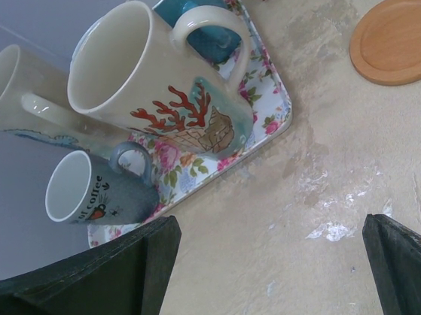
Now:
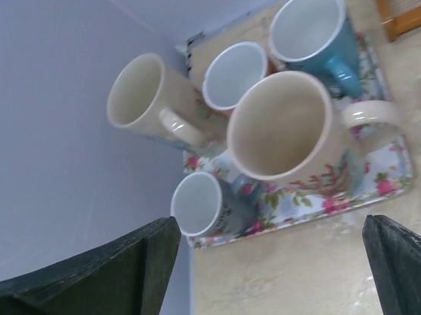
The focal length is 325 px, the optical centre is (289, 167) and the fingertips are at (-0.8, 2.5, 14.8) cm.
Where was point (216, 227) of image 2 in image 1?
[91, 204]
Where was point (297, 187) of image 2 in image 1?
[152, 126]
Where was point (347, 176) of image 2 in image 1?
[219, 115]
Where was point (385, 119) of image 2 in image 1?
[221, 23]
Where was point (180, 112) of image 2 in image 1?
[46, 96]
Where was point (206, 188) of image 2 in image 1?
[80, 165]
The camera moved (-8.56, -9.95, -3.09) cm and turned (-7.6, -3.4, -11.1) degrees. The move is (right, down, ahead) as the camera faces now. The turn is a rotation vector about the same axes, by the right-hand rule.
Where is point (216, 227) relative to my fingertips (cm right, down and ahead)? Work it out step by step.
Same point in image 1: (91, 204)
Lens distortion: small
Corrected for the turn = (91, 204) rotated by (7.6, 3.4, 11.1) degrees = (117, 125)
Parallax in y = 125 - 227 = -102 px
Pixels from centre = 125 - 167 = -42 px
Depth = (focal length * move down - pixels from centre * move ahead) / parallax = (325 * (-9.95) - (-42) * (-3.09)) / (-102) = (-3233.75 - 129.78) / (-102) = -3363.53 / (-102) = 33.0 cm
Right of the camera = (x - centre x) * depth / focal length = (216 - 289) * 33.0 / 325 = -7.4 cm
Down from the camera = (y - centre y) * depth / focal length = (227 - 167) * 33.0 / 325 = 6.1 cm
Offset = (right, down, depth) - fingertips = (-7.4, 6.1, 33.0) - (-0.8, 2.5, 14.8) = (-6.6, 3.6, 18.2) cm
Would closing now pinch that exact spot? no
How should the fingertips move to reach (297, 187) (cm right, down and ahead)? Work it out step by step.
Same point in image 1: (152, 126)
Lens distortion: small
Corrected for the turn = (152, 126) rotated by (7.6, 3.4, 11.1) degrees = (185, 59)
Parallax in y = 59 - 187 = -128 px
Pixels from centre = 59 - 167 = -108 px
Depth = (focal length * move down - pixels from centre * move ahead) / parallax = (325 * (-9.95) - (-108) * (-3.09)) / (-128) = (-3233.75 - 333.72) / (-128) = -3567.47 / (-128) = 27.9 cm
Right of the camera = (x - centre x) * depth / focal length = (297 - 289) * 27.9 / 325 = 0.7 cm
Down from the camera = (y - centre y) * depth / focal length = (187 - 167) * 27.9 / 325 = 1.7 cm
Offset = (right, down, depth) - fingertips = (0.7, 1.7, 27.9) - (-0.8, 2.5, 14.8) = (1.5, -0.8, 13.1) cm
Would closing now pinch that exact spot? no
